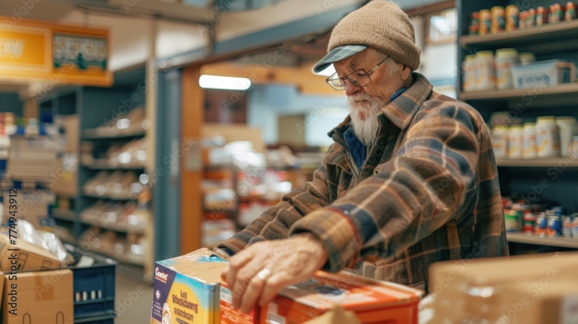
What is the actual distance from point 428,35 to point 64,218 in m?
7.00

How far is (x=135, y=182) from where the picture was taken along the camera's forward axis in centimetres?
778

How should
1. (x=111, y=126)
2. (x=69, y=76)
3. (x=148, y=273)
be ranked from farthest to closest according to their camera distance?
(x=111, y=126) > (x=148, y=273) > (x=69, y=76)

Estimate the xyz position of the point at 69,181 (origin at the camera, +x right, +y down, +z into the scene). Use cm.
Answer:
(-365, 33, 921)

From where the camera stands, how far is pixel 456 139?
140 cm

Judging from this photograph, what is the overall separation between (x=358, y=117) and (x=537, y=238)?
170cm

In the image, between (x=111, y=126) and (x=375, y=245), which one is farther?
(x=111, y=126)

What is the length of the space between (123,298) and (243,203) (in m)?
2.04

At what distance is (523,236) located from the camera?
3104mm

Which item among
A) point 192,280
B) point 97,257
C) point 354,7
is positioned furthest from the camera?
point 354,7

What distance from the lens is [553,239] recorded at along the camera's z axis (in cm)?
298

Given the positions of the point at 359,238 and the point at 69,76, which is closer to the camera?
the point at 359,238

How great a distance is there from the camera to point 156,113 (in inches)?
264

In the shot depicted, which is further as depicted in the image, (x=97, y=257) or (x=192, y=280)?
(x=97, y=257)

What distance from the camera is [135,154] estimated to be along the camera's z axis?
7.23 metres

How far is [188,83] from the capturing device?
21.0 ft

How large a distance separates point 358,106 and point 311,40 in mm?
2787

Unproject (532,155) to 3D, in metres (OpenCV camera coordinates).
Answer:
(1.39, -0.04, 3.15)

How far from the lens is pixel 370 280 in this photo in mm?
1241

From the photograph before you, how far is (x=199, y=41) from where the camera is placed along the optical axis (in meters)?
6.05

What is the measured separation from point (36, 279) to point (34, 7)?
633cm

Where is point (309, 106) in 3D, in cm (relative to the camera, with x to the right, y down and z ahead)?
(50, -135, 1351)

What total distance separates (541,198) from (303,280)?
270 cm
